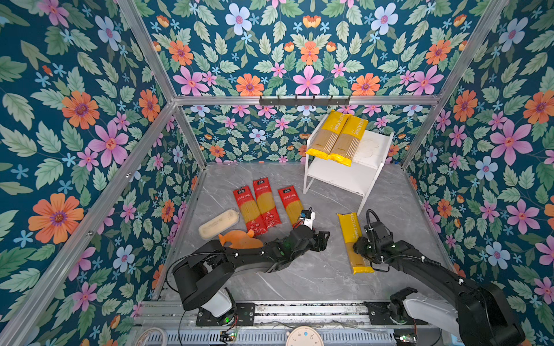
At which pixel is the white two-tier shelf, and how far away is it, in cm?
(367, 164), 77.5 cm
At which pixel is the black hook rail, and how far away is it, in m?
(296, 102), 0.927 m
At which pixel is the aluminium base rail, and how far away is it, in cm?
(272, 312), 77.1 cm
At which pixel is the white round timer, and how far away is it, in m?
(304, 335), 0.695 m
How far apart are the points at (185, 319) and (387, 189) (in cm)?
105.6
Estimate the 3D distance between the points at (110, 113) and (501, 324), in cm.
112.7
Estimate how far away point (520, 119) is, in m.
0.631
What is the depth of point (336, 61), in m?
0.834
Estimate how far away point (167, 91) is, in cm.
90.6
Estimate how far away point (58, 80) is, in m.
0.513
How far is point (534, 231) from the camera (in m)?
0.603
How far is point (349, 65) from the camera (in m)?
0.846
